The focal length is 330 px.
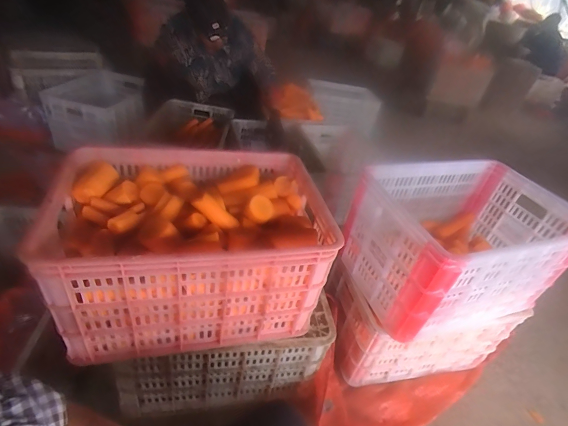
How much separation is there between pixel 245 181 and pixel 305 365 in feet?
1.505

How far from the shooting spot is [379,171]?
836 mm

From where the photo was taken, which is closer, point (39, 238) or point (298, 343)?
point (39, 238)

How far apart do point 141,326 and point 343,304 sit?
0.563m

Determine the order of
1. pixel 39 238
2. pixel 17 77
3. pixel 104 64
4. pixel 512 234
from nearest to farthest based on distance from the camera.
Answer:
pixel 39 238, pixel 512 234, pixel 17 77, pixel 104 64

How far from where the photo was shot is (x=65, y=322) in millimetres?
523

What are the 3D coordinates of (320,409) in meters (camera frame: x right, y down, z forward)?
(0.087, 0.467, 0.777)

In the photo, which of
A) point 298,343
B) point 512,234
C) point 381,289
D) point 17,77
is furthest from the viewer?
point 17,77

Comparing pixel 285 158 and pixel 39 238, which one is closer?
pixel 39 238

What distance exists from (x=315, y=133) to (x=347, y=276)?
3.188 ft

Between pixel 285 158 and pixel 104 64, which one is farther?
pixel 104 64

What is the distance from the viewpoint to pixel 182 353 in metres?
0.668

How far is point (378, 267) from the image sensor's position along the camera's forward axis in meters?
0.790

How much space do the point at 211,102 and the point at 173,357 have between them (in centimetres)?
133.6

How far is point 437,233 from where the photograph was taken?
1.004 meters

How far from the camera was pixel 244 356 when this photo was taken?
710 mm

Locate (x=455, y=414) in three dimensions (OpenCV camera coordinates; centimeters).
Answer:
(47.8, 56.5, 91.2)

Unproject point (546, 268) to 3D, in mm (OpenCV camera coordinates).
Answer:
(602, 126, 748)

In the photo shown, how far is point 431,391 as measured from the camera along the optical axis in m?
0.943

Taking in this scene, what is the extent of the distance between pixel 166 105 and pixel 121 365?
134.7 cm

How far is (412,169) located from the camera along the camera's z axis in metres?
0.869

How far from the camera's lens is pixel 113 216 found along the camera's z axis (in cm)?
58.6

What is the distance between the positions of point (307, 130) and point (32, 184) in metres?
1.228
